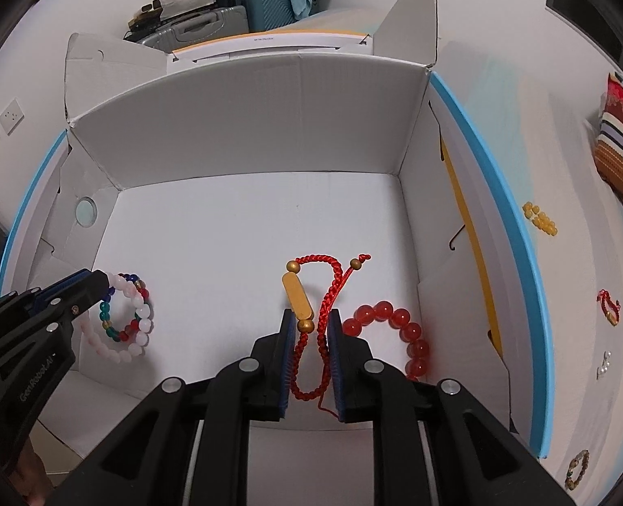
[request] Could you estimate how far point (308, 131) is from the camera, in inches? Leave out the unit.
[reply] 7.5
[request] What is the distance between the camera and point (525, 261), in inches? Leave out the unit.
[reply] 2.7
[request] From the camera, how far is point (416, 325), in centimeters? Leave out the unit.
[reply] 16.3
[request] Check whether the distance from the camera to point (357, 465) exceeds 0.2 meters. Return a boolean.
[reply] False
